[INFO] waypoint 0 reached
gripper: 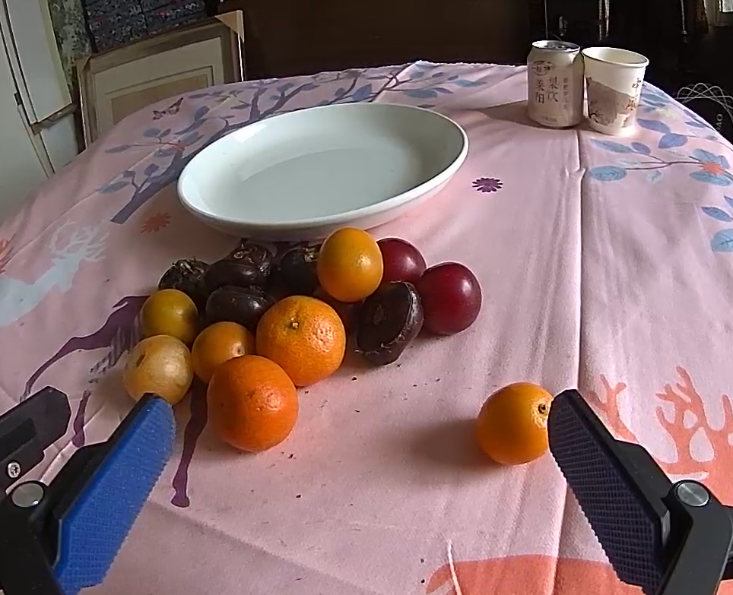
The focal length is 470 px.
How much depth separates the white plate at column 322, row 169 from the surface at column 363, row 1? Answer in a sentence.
Relative to the camera, the surface at column 363, row 1 is deeper than the white plate at column 322, row 169 by 67.7 cm.
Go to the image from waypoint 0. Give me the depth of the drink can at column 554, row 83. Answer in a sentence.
The drink can at column 554, row 83 sits 42.7 cm from the camera.
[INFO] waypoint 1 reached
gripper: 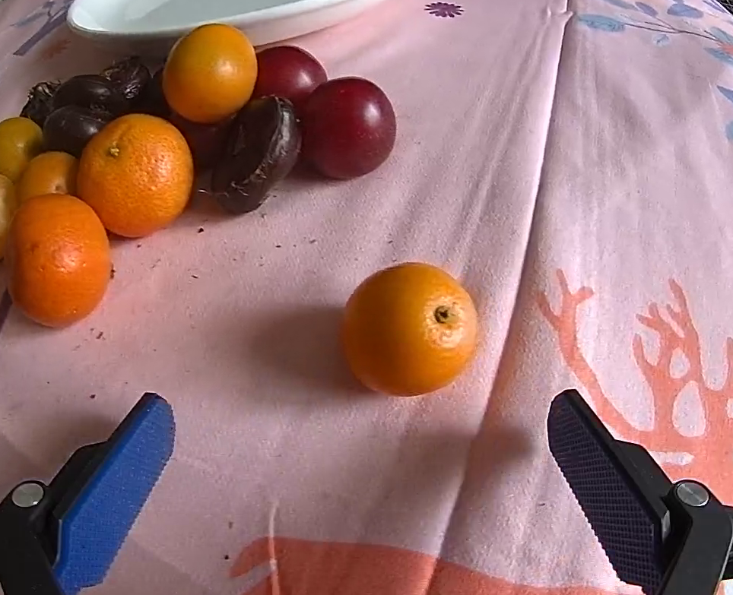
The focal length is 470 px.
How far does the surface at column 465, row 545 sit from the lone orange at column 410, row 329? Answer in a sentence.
The real-world distance between the lone orange at column 410, row 329 and the surface at column 465, row 545 is approximately 5.9 cm.
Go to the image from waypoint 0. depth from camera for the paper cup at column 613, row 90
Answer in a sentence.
The paper cup at column 613, row 90 lies at roughly 39.4 cm from the camera.
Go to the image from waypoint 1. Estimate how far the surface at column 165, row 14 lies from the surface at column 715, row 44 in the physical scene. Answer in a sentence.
The surface at column 165, row 14 lies at a distance from the surface at column 715, row 44 of about 41.0 cm.
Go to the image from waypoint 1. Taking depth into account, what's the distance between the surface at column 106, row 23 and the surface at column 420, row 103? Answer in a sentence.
The surface at column 420, row 103 lies at a distance from the surface at column 106, row 23 of about 23.8 cm.
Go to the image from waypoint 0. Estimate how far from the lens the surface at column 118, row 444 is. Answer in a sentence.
Looking through the camera, the surface at column 118, row 444 is about 8.6 cm away.
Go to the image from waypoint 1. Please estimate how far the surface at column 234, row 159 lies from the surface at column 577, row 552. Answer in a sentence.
In the real scene, the surface at column 234, row 159 and the surface at column 577, row 552 are separated by 16.6 cm, point to point.
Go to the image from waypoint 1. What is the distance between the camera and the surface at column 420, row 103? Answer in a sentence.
The camera sees the surface at column 420, row 103 at a depth of 20.7 cm.
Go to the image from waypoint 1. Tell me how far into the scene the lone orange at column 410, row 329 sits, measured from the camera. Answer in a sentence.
The photo places the lone orange at column 410, row 329 at a depth of 11.1 cm.
